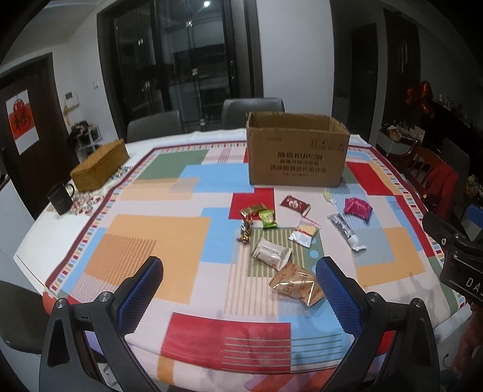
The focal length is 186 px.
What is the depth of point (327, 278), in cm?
9.1
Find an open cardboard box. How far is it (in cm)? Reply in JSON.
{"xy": [297, 151], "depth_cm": 38.1}
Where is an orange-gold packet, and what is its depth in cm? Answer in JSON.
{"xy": [297, 285], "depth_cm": 22.8}
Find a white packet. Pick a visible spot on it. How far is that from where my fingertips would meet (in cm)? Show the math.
Where the fingertips would meet: pixel (239, 253), depth ~ 13.1 cm
White packet: pixel (271, 251), depth ~ 28.2 cm
Forward = object depth - fingertip depth = 28.2 - 13.1 = 15.1 cm
Right of the fingertips ~ 5.1 cm
Down from the fingertips ~ 3.9 cm
Distance = sqrt(forward**2 + right**2 + down**2) = sqrt(15.1**2 + 5.1**2 + 3.9**2) = 16.4 cm
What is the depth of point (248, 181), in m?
0.481
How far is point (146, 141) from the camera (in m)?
0.879
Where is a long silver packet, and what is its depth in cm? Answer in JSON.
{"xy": [346, 230], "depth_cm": 31.0}
